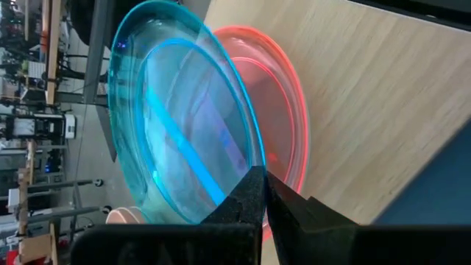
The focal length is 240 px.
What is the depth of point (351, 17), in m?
0.12
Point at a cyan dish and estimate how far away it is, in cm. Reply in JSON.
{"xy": [180, 118], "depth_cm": 16.3}
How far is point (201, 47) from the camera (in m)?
0.14
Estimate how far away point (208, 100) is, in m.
0.15
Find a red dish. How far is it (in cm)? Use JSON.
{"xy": [283, 121], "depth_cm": 14.4}
